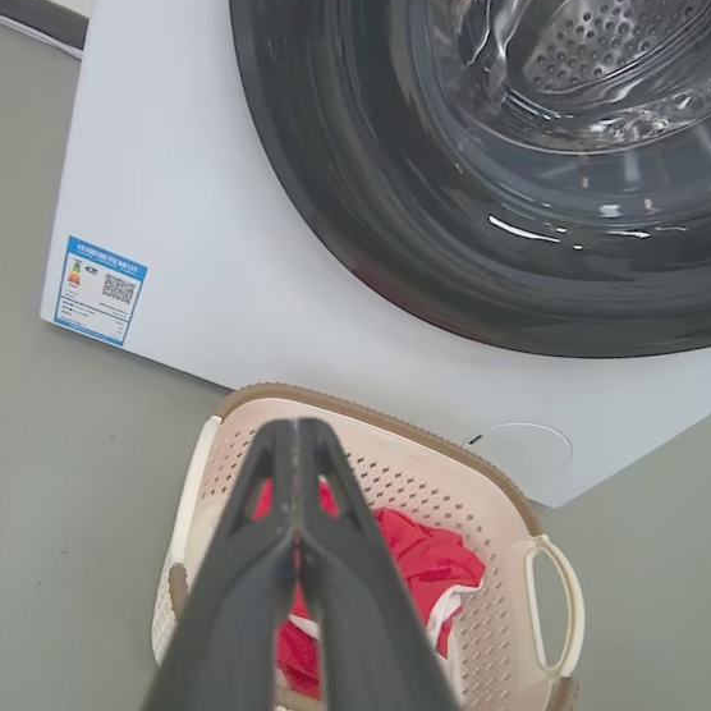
[request] With the camera at the origin and axes x right, y down, z forward, what are the coordinates of the blue-edged printed label in centimetres?
[reply] -19.0, -10.9, 59.8
